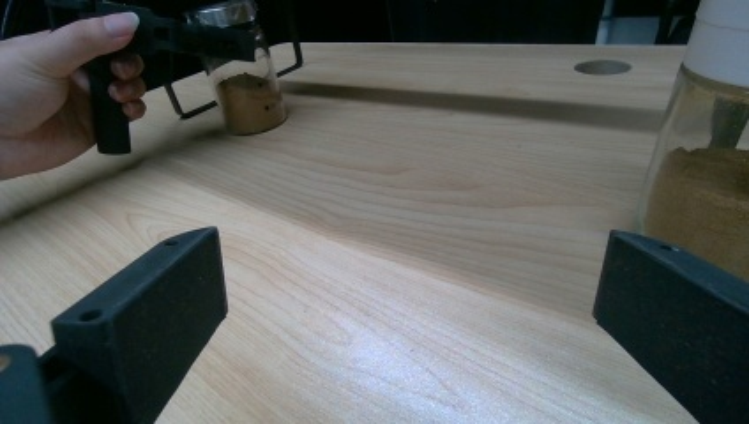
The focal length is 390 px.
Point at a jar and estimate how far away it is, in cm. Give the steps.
Pixel: (242, 78)
Opposite edges: (210, 77), (268, 57)
Size in the image = √((268 - 210)² + (77 - 57)²) = 61 px
Real size ≈ 6.5 cm
Distance from the camera = focal length · real size / size in the image = 390 · 6.5 / 61 = 41.6 cm
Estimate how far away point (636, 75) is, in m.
0.458
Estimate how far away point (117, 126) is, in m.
0.337
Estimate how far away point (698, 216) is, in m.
0.158
